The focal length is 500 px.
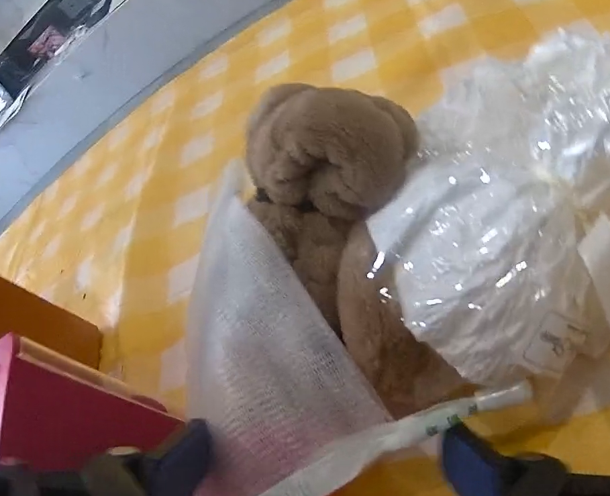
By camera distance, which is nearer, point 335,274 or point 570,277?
point 570,277

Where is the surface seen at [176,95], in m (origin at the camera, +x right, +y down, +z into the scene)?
(-0.113, -0.136, 0.421)

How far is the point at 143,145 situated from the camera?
0.403 meters

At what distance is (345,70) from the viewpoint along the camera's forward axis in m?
0.297

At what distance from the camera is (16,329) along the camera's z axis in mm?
246

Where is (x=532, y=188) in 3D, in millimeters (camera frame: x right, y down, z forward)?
(57, -16, 119)

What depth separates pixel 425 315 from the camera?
0.128 m

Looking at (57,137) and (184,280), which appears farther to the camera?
(57,137)

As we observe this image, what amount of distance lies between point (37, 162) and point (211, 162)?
178.9cm

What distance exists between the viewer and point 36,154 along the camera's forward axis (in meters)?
1.758

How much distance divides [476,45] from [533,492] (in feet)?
0.778

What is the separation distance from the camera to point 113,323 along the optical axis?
0.299 meters

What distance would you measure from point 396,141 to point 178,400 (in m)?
0.165

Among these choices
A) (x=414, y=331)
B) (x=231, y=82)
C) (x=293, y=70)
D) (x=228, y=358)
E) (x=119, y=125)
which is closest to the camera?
(x=414, y=331)

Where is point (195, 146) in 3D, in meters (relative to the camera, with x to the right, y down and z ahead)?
(-0.077, -0.073, 0.348)

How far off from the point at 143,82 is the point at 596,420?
1.703m

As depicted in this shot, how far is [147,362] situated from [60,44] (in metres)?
1.826

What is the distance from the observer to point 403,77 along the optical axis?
0.264 m

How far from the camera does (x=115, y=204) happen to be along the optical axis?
38.0cm

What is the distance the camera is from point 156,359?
0.262 metres

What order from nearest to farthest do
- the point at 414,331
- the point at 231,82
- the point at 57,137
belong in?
the point at 414,331, the point at 231,82, the point at 57,137

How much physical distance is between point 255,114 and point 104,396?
0.115 meters

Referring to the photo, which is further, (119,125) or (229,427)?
(119,125)
